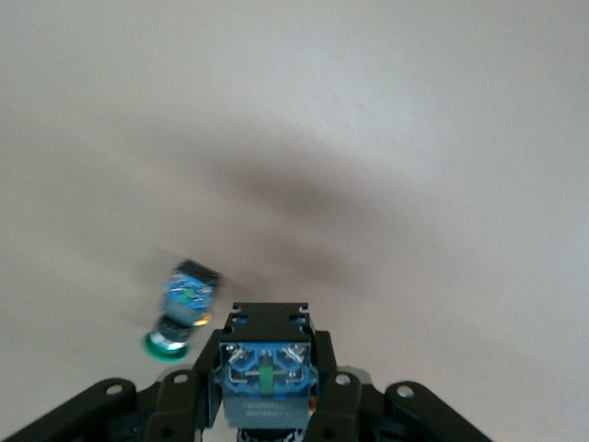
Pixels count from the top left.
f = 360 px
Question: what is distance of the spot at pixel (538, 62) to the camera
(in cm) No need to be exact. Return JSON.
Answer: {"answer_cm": 24}

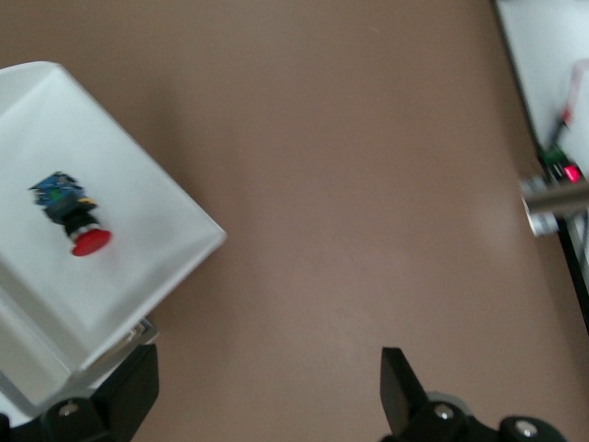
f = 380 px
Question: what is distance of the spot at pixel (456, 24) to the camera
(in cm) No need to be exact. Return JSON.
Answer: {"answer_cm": 57}

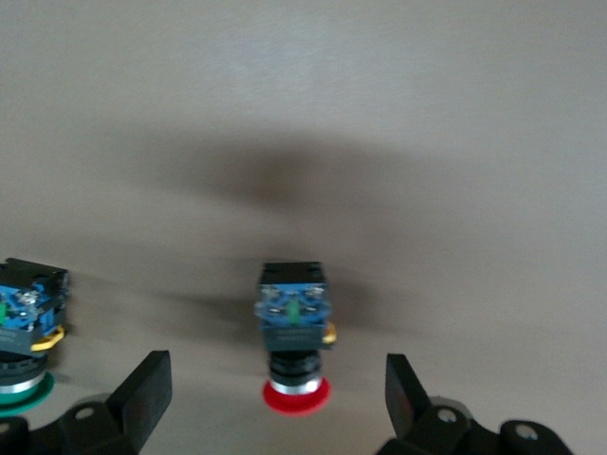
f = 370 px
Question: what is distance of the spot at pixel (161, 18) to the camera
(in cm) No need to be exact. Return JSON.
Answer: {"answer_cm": 17}

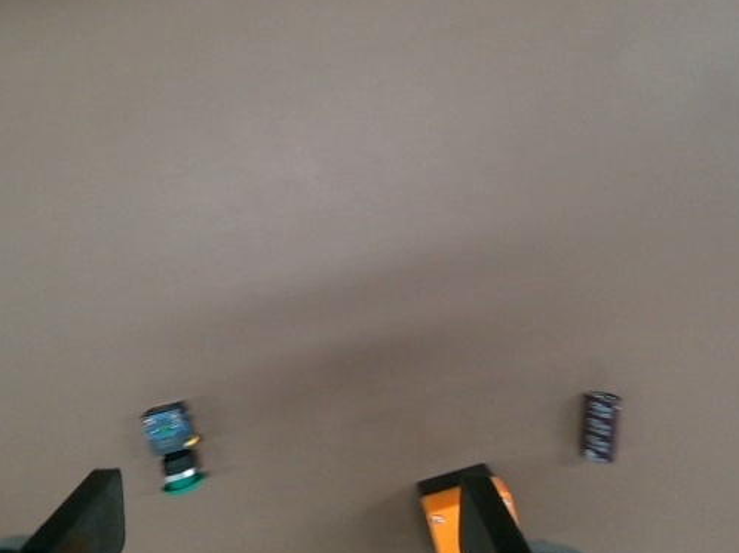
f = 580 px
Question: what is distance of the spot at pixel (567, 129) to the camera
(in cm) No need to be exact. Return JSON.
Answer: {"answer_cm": 54}

